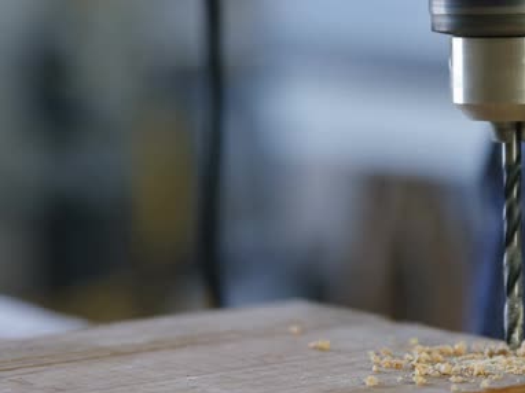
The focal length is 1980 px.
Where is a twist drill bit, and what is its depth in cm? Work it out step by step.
Position in the image: (513, 241)
Edge pixels: (510, 133), (513, 348)
Size in the image = sqrt((513 - 510)^2 + (348 - 133)^2) = 215 px
Actual size: about 7.7 cm
Depth = focal length * actual size / size in the image = 1980 * 7.7 / 215 = 70.9 cm
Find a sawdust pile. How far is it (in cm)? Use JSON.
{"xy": [476, 362], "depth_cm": 70.1}
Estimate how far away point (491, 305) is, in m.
0.922
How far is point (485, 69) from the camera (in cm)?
66.9
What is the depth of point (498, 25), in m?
0.661
